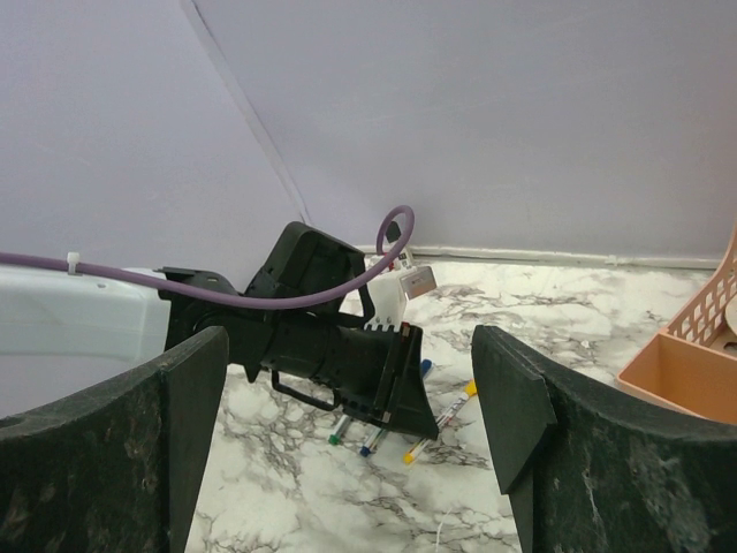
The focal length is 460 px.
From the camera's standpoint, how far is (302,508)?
458 millimetres

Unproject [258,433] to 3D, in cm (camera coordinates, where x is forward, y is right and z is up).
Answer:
(56.9, -14.1, -19.5)

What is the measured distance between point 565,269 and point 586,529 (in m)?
0.603

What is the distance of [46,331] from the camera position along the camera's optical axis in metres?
0.279

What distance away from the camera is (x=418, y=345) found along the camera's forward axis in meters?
0.433

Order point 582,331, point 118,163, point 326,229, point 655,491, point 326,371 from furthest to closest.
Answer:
point 326,229
point 118,163
point 582,331
point 326,371
point 655,491

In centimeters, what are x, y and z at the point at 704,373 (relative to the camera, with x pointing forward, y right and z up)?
(35.7, 26.6, -7.6)

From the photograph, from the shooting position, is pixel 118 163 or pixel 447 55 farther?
pixel 118 163

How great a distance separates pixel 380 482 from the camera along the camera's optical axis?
1.484ft

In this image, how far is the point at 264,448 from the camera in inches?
21.43

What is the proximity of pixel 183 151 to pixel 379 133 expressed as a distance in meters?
0.337

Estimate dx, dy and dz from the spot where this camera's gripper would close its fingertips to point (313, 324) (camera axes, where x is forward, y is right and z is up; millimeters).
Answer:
(231, -41, -20)

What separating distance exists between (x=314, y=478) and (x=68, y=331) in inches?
11.80

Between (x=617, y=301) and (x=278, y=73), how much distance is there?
0.632m

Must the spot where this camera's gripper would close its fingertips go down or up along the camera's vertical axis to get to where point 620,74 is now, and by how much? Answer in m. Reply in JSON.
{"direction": "up", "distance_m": 0.242}

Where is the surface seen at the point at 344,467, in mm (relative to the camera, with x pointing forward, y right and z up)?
(482, -27, -201)

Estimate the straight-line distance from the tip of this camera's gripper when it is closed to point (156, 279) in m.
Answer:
0.212

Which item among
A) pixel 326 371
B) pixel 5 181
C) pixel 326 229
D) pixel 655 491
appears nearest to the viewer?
pixel 655 491

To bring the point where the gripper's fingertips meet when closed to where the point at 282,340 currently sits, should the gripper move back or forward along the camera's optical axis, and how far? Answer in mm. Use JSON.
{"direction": "forward", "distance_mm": 214}

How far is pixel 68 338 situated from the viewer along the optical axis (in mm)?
285

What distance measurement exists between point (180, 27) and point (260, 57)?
0.143 metres

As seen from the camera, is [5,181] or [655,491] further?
[5,181]

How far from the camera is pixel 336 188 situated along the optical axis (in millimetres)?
861

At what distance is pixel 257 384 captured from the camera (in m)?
0.654

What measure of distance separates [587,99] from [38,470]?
600 mm

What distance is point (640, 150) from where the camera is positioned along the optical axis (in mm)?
528
